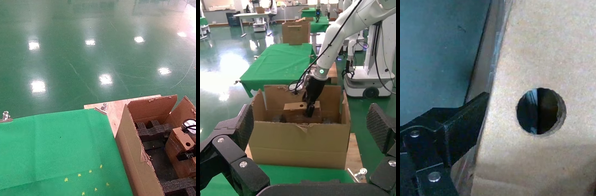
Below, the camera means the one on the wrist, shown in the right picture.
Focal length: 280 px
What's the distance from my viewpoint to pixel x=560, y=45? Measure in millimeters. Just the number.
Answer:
117
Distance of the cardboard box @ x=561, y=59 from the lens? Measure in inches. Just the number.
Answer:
4.6
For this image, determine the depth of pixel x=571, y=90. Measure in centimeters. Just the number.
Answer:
11.9
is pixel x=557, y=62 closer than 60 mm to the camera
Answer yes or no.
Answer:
no
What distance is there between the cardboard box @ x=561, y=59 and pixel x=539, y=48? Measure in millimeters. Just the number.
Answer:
11
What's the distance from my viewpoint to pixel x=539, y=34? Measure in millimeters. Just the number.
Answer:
117
